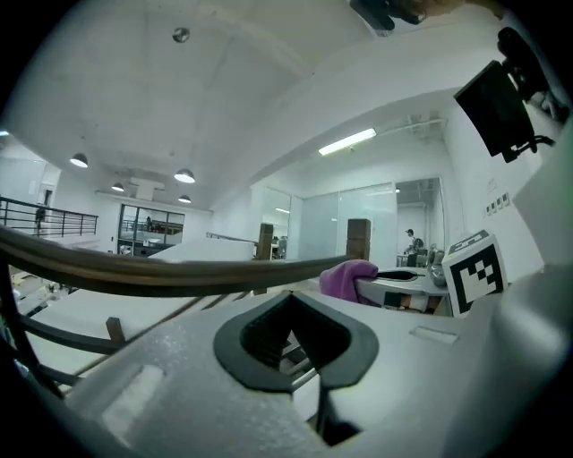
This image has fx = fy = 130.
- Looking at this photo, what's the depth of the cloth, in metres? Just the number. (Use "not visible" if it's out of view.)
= 0.18
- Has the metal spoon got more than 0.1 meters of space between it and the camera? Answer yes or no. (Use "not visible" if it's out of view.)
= not visible
